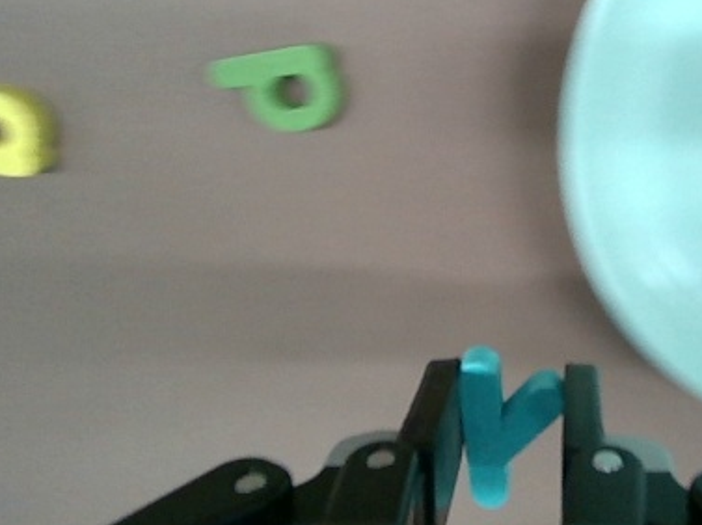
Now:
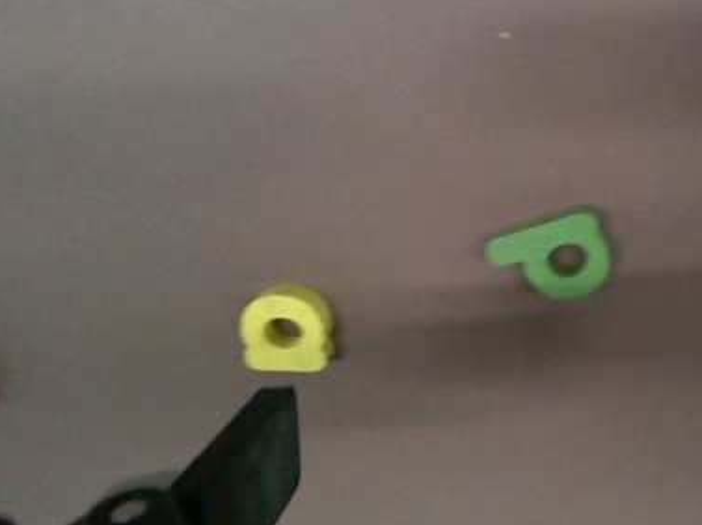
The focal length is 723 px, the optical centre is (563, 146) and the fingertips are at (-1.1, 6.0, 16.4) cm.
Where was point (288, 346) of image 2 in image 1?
out of view
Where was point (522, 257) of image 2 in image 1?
[243, 83]
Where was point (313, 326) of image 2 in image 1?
[24, 129]
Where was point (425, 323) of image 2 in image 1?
[145, 142]
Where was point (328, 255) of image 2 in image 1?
[50, 59]
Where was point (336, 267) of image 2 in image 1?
[57, 72]
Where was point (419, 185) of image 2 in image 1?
out of view
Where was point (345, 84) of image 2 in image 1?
out of view
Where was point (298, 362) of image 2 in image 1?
[3, 164]
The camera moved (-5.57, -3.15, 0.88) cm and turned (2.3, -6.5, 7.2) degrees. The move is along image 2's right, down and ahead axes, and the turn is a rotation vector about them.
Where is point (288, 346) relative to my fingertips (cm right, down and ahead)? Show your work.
Match in image 1: out of view, so can't triangulate
Estimated depth ≈ 21.3 cm
Right of the camera = (x - centre x) * depth / focal length = (288 - 563) * 21.3 / 723 = -8.1 cm
Down from the camera = (y - centre y) * depth / focal length = (346 - 146) * 21.3 / 723 = 5.9 cm
From the fingertips = (right, down, depth) - fingertips = (-8.1, 5.9, 21.3) - (-1.1, 6.0, 16.4) = (-7.0, -0.1, 4.9) cm
If I closed now, would that point be between the fingertips? no
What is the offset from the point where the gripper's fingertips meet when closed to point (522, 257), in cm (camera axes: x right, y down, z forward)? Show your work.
Match in image 1: (243, 83)
Lens distortion: small
Corrected for the turn = (243, 83) rotated by (-2.3, 6.5, -7.2) degrees = (334, 148)
Parallax in x = 334 - 522 = -188 px
Pixels from centre = 334 - 563 = -229 px
Depth = (focal length * move right - pixels from centre * move ahead) / parallax = (723 * (-5.57) - (-229) * 0.88) / (-188) = (-4027.11 - (-201.52)) / (-188) = -3825.59 / (-188) = 20.3 cm
Right of the camera = (x - centre x) * depth / focal length = (522 - 563) * 20.3 / 723 = -1.2 cm
Down from the camera = (y - centre y) * depth / focal length = (257 - 146) * 20.3 / 723 = 3.1 cm
From the fingertips = (right, down, depth) - fingertips = (-1.2, 3.1, 20.3) - (-1.1, 6.0, 16.4) = (-0.1, -2.9, 3.9) cm
If I closed now, would that point be between the fingertips? no
